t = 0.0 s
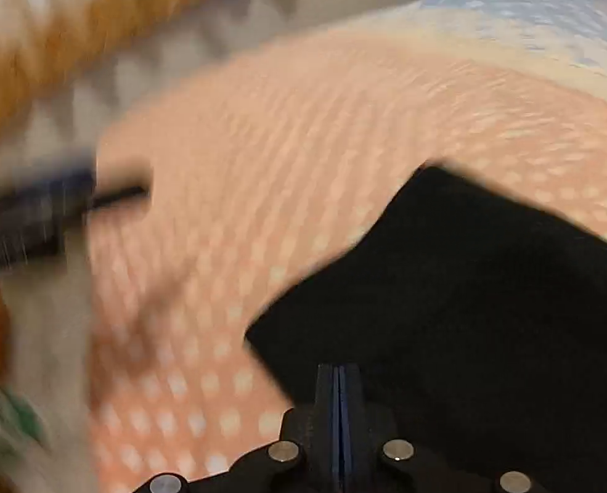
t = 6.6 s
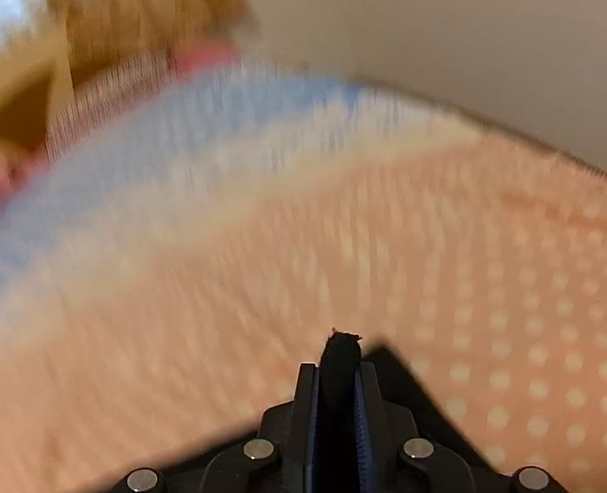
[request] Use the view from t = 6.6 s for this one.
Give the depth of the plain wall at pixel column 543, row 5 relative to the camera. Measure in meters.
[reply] Approx. 0.700 metres.
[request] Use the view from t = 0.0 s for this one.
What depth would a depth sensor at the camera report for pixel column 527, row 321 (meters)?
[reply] Approx. 0.132 metres.
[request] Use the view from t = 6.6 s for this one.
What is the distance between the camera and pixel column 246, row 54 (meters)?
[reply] Approx. 1.637 metres.
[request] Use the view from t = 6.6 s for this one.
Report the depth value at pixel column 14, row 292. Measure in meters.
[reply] Approx. 0.461 metres.
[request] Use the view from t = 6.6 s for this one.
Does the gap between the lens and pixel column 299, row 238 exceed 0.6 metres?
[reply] No.
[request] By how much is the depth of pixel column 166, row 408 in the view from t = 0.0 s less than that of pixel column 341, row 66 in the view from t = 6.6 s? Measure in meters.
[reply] 1.660 metres.
